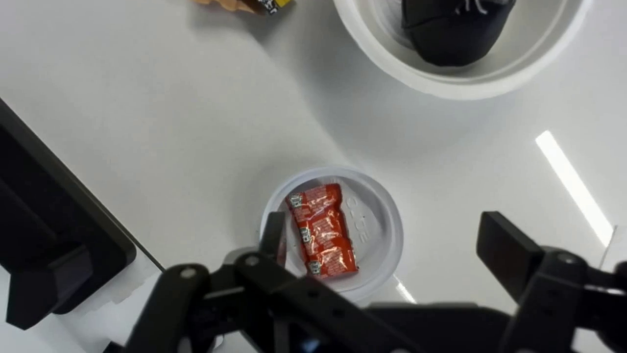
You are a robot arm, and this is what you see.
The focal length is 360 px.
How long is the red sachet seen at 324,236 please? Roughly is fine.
60 millimeters, roughly.
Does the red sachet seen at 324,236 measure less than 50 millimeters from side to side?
Yes.
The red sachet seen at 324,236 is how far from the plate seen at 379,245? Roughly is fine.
approx 39 millimeters
